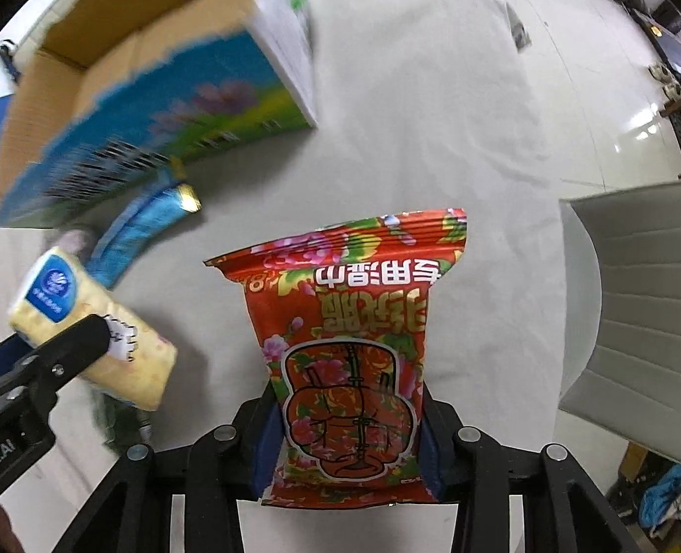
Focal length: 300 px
<question>What's the z-distance of the spot at pixel (308, 282) from the camera?</question>
<answer>8.2 cm</answer>
<question>For the spot at pixel (387, 432) and the spot at pixel (578, 261), whose distance to the camera is larger?</question>
<answer>the spot at pixel (578, 261)</answer>
<question>So is the spot at pixel (295, 333) further from the camera than 3.6 cm, would you say?</question>
<answer>yes</answer>
<question>Along the viewing direction, how far away is the spot at pixel (391, 354)?</question>
<answer>8.2 cm</answer>
